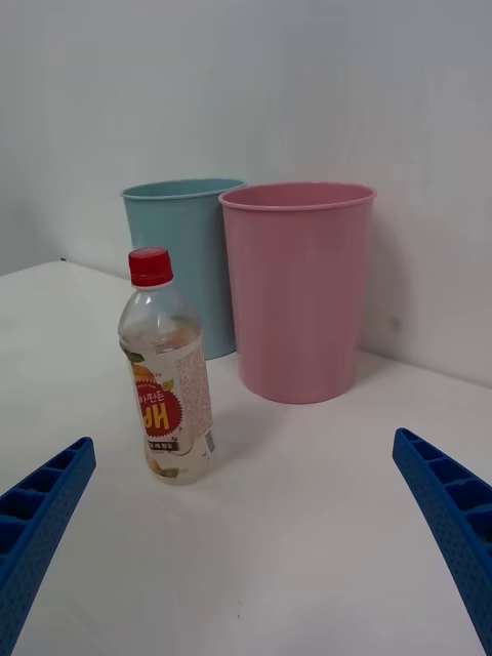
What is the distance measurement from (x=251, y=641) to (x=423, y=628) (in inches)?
4.28

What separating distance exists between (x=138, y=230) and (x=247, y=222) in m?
0.168

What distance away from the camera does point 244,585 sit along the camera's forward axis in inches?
11.04

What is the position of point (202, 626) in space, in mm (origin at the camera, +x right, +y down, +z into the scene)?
(-26, 192, 259)

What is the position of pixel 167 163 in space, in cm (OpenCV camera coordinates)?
(-12.2, -27.5, 65.8)

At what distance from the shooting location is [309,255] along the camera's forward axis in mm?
377

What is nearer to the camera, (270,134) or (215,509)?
(215,509)

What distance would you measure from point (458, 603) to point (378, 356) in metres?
0.317

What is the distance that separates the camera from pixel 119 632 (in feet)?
0.849

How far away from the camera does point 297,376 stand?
0.441m

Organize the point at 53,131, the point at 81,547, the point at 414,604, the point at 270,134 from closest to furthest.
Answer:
1. the point at 414,604
2. the point at 81,547
3. the point at 270,134
4. the point at 53,131

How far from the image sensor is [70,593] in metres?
0.283

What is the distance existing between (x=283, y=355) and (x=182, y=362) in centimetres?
14.9

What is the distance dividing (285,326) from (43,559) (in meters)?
0.337

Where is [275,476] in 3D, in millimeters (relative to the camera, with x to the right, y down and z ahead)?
(30, 132, 367)

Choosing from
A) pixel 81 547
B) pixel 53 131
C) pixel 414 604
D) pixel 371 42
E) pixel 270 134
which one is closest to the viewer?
pixel 414 604

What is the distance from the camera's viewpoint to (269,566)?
292mm

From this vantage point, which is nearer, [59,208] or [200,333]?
[200,333]

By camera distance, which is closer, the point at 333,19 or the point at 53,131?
the point at 333,19

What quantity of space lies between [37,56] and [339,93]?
65.5 cm

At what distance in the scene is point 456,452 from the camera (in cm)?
37.7

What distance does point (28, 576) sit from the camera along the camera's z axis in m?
0.093

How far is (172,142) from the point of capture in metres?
0.631
